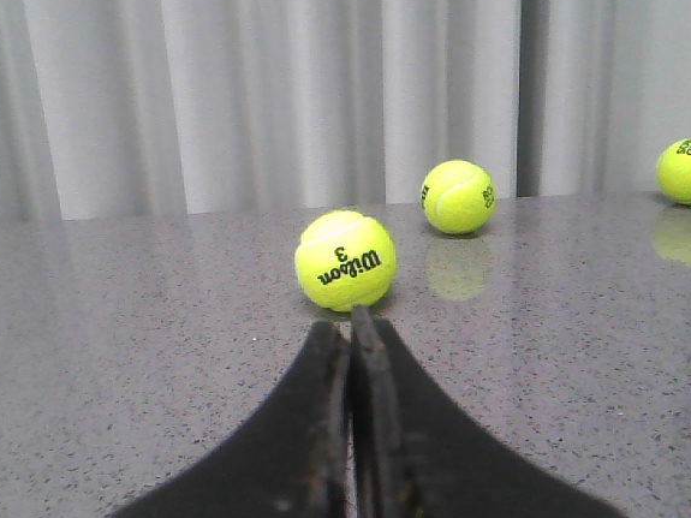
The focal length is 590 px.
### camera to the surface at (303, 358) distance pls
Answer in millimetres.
103 mm.

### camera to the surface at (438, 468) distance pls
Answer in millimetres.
69 mm.

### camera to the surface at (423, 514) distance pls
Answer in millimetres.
62 mm.

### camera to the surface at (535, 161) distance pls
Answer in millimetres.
674 mm.

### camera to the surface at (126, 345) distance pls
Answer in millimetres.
382 mm.

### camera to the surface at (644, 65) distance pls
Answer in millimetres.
638 mm.

